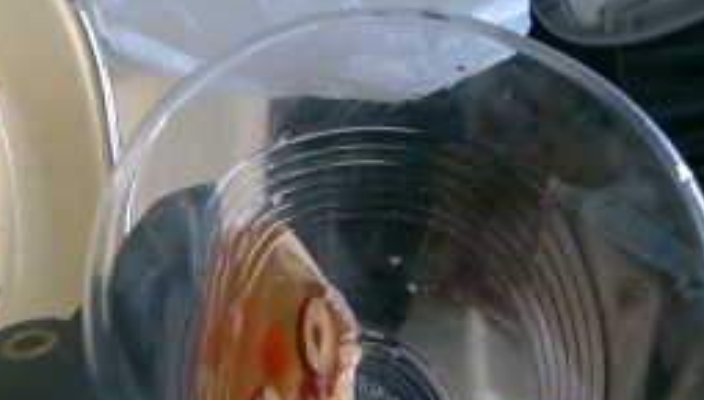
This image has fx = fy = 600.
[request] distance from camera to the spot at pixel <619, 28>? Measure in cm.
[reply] Around 30.3 centimeters.
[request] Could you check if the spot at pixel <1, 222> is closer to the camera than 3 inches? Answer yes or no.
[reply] No
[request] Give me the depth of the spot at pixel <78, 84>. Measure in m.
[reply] Depth: 0.152 meters.
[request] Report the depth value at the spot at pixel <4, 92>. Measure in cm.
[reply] That's 15.2 centimeters.
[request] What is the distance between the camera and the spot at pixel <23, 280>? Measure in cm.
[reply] Somewhere near 15.6 centimeters.
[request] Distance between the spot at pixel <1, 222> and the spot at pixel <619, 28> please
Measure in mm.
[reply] Close to 286 millimeters.
